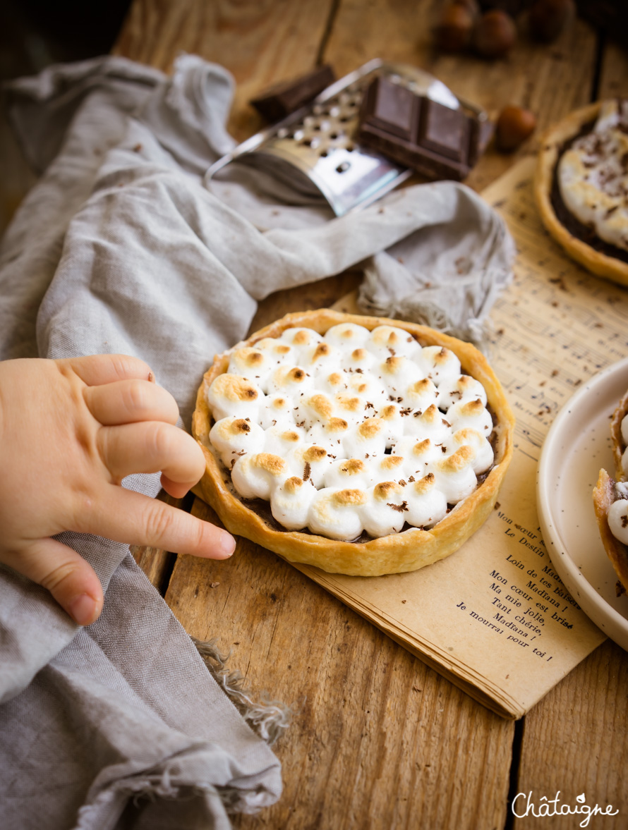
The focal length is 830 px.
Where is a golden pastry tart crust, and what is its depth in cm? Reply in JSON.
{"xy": [369, 550], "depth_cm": 25.2}
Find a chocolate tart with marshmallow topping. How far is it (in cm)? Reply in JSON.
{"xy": [354, 441], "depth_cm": 27.0}
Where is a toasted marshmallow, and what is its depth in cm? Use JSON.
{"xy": [337, 513], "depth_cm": 25.5}
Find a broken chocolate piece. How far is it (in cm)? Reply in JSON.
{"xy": [421, 131], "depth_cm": 35.4}
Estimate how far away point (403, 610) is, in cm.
26.1
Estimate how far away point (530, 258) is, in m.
0.355
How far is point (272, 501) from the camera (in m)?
0.259
